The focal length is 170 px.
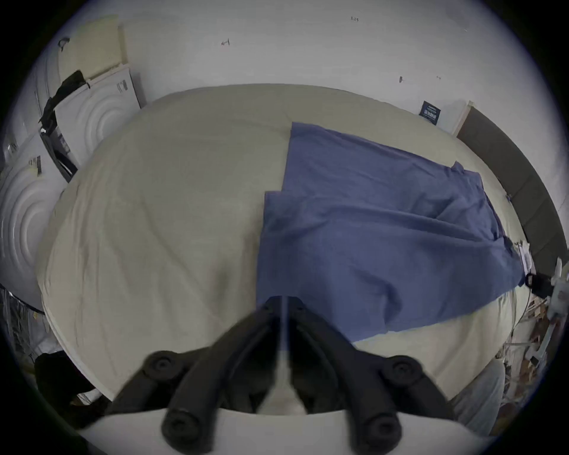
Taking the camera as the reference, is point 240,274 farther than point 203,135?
No

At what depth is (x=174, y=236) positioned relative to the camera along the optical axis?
0.165 metres

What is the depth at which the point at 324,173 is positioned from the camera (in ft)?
0.730

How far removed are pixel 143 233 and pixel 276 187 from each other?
0.183 metres

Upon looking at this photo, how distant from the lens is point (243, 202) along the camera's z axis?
19.3 centimetres

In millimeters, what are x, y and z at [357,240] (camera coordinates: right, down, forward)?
(79, 14, 171)

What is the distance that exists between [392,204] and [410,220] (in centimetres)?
3.5

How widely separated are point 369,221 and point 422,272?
95 millimetres

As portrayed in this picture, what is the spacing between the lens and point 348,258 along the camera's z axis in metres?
0.161

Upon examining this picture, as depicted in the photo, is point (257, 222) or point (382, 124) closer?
point (257, 222)

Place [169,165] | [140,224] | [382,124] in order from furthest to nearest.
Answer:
[382,124] > [169,165] > [140,224]

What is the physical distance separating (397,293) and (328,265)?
0.084 metres

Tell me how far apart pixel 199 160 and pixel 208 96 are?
1.691 ft

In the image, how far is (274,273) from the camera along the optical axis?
0.499 feet

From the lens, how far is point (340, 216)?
0.602 ft

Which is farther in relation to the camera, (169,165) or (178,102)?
(178,102)

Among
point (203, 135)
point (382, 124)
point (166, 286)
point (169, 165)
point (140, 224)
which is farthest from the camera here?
point (382, 124)

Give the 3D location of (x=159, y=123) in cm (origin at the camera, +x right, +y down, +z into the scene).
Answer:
(-38.0, -31.6, 34.9)

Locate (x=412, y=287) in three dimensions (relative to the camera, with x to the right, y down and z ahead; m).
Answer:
(0.143, 0.066, 0.145)

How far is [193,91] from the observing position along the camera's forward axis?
1.949ft

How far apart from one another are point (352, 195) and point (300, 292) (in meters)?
0.138

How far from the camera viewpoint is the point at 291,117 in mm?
333

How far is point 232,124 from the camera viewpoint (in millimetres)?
304
